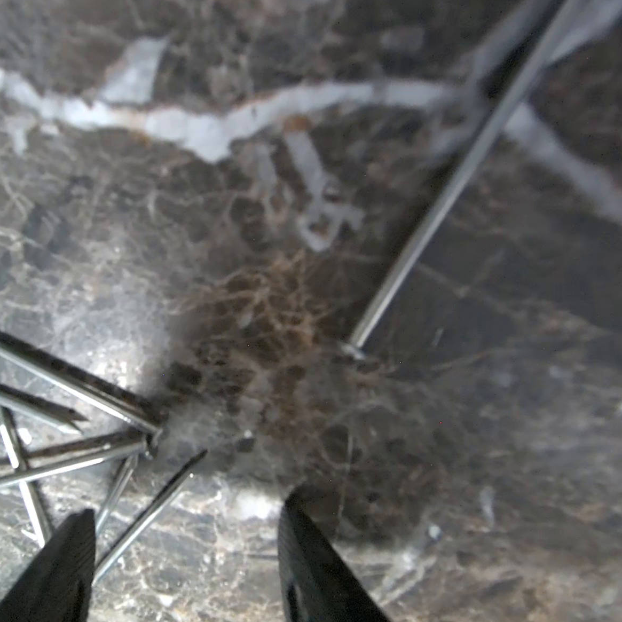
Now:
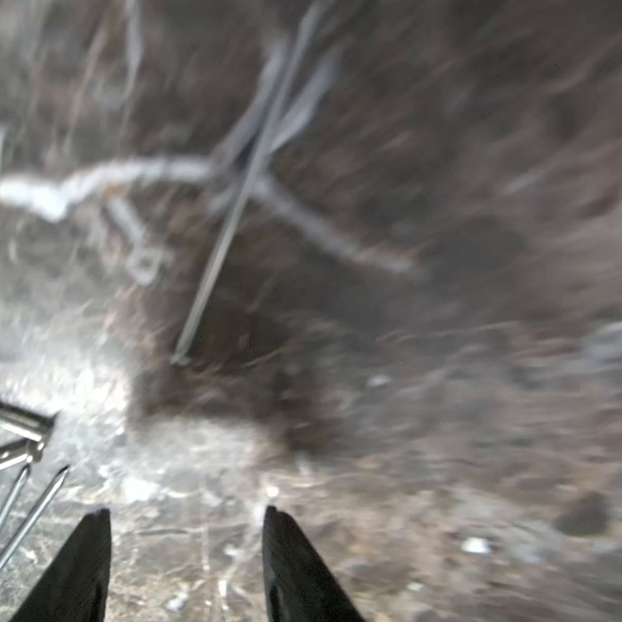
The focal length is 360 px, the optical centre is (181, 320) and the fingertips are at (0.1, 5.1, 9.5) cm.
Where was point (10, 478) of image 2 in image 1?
[108, 472]
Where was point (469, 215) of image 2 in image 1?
out of view
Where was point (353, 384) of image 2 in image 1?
[591, 407]
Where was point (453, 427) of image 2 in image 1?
out of view
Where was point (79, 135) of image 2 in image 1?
[265, 42]
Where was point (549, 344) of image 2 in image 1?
out of view
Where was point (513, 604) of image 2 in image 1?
out of view
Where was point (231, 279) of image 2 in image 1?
[442, 250]
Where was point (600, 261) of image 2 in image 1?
out of view
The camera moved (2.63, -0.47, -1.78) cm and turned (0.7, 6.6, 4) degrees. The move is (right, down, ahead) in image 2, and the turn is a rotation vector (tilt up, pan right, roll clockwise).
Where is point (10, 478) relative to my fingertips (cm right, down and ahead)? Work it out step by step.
Match in image 1: (108, 472)
Lens distortion: small
Without the rotation = (108, 472) rotated by (-0.7, -6.6, -4) degrees = (75, 488)
Parallax in x = 75 − 10 = 65 px
Pixels from centre = 75 − 181 = -106 px
Depth = (focal length × move right − pixels from centre × move ahead) ÷ parallax = (360 × 2.63 − (-106) × (-1.78)) ÷ 65 = (946.8 − 188.68) ÷ 65 = 758.12 ÷ 65 = 11.7 cm
Right of the camera ≈ -5.6 cm
Down from the camera ≈ 4.8 cm
From the fingertips = (right, down, depth) − fingertips = (-5.6, 4.8, 11.7) − (0.1, 5.1, 9.5) = (-5.7, -0.3, 2.2) cm
Between the fingers? no
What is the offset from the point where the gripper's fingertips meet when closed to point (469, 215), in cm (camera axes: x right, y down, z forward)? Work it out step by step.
Match in image 1: out of view, so can't triangulate
Depth by eye ≈ 7.9 cm
Right of the camera = (x − centre x) × depth ÷ focal length = (469 − 181) × 7.9 ÷ 360 = 6.3 cm
Down from the camera = (y − centre y) × depth ÷ focal length = (215 − 320) × 7.9 ÷ 360 = -2.3 cm
From the fingertips = (right, down, depth) − fingertips = (6.3, -2.3, 7.9) − (0.1, 5.1, 9.5) = (6.2, -7.4, -1.6) cm
Between the fingers? no
